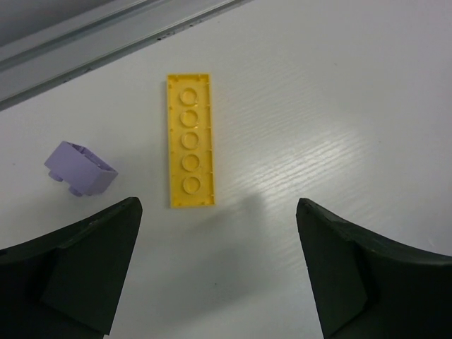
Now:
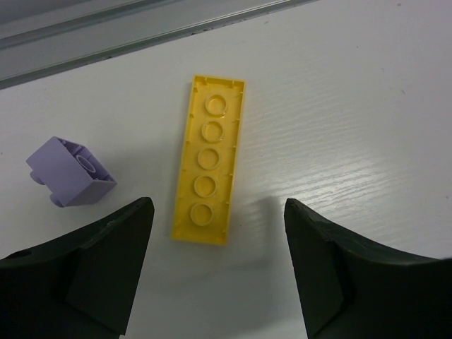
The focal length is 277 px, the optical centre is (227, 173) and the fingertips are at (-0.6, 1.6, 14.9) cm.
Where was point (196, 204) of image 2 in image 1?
[186, 178]
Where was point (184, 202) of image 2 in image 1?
[176, 177]
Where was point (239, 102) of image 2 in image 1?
[207, 91]
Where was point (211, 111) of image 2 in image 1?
[186, 102]
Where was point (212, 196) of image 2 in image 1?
[198, 170]
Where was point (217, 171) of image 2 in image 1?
[198, 148]
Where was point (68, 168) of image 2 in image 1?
[80, 164]
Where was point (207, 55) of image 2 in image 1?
[174, 56]
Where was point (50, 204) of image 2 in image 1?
[70, 195]
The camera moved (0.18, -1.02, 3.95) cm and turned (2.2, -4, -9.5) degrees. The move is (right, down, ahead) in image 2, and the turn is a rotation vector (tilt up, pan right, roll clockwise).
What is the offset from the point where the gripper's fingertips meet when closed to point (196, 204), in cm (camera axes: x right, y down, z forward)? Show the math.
In image 1: (186, 178)
Lens distortion: small
With the camera's turn undone = (186, 178) rotated by (-2.2, 4, 9.5) degrees = (204, 183)
Parallax in y = 183 - 204 = -21 px
Pixels from centre = 183 - 173 = 10 px
Depth = (focal length * move down - pixels from centre * move ahead) / parallax = (277 * (-1.02) - 10 * 3.95) / (-21) = (-282.54 - 39.5) / (-21) = -322.04 / (-21) = 15.3 cm
Right of the camera = (x - centre x) * depth / focal length = (196 - 227) * 15.3 / 277 = -1.7 cm
Down from the camera = (y - centre y) * depth / focal length = (204 - 173) * 15.3 / 277 = 1.7 cm
From the fingertips = (right, down, depth) - fingertips = (-1.7, 1.7, 15.3) - (-0.6, 1.6, 14.9) = (-1.1, 0.1, 0.4) cm
If I closed now, would that point be between the fingertips? yes
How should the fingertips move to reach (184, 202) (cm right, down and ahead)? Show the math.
In image 1: (176, 177)
Lens distortion: small
With the camera's turn undone = (176, 177) rotated by (-2.2, 4, 9.5) degrees = (195, 181)
Parallax in y = 181 - 202 = -21 px
Pixels from centre = 181 - 173 = 8 px
Depth = (focal length * move down - pixels from centre * move ahead) / parallax = (277 * (-1.02) - 8 * 3.95) / (-21) = (-282.54 - 31.6) / (-21) = -314.14 / (-21) = 15.0 cm
Right of the camera = (x - centre x) * depth / focal length = (184 - 227) * 15.0 / 277 = -2.3 cm
Down from the camera = (y - centre y) * depth / focal length = (202 - 173) * 15.0 / 277 = 1.6 cm
From the fingertips = (right, down, depth) - fingertips = (-2.3, 1.6, 15.0) - (-0.6, 1.6, 14.9) = (-1.7, 0.0, 0.1) cm
If I closed now, would that point be between the fingertips? yes
